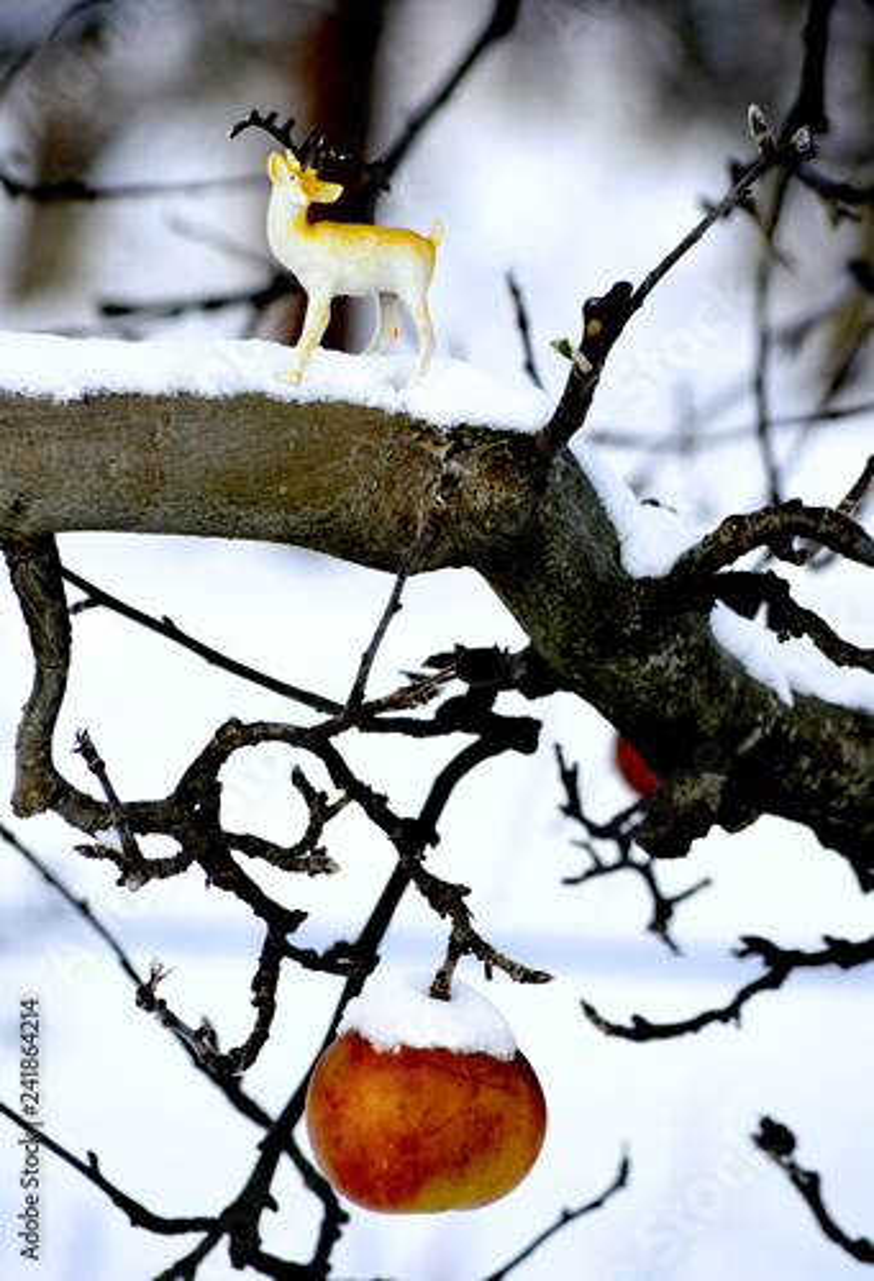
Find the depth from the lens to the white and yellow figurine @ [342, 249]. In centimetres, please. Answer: 56.3
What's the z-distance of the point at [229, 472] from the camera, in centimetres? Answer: 54.7
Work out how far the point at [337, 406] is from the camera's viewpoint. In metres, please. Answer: 0.559
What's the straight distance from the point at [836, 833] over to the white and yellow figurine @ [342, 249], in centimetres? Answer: 26.3
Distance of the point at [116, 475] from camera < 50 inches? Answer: Yep
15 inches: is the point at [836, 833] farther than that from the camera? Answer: Yep
